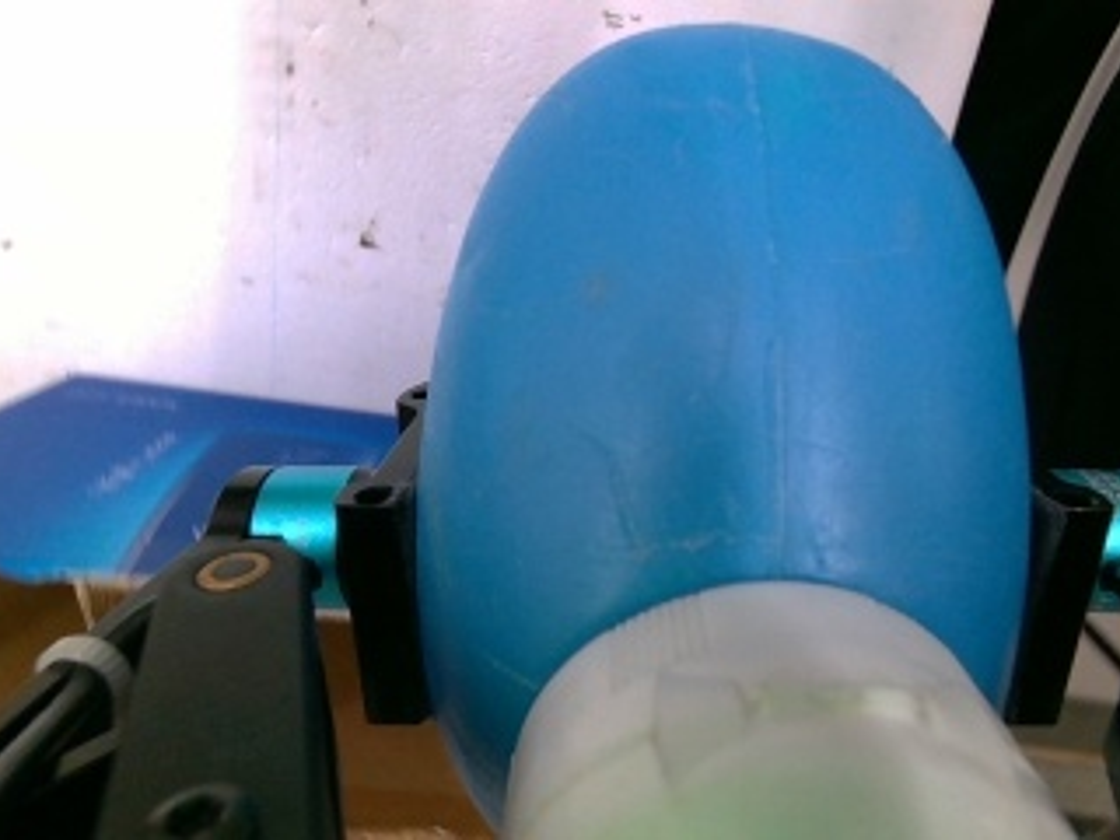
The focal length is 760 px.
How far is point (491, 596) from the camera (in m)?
0.073
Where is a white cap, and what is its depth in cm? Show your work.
Position in the image: (764, 712)
Endpoints: (533, 710), (988, 710)
Size in pixels = 988 - 533 = 455 px
Real size ~ 3.6 cm
Distance = focal length * real size / size in pixels = 760 * 3.6 / 455 = 6.0 cm
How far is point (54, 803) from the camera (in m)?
0.061
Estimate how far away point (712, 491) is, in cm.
7.0
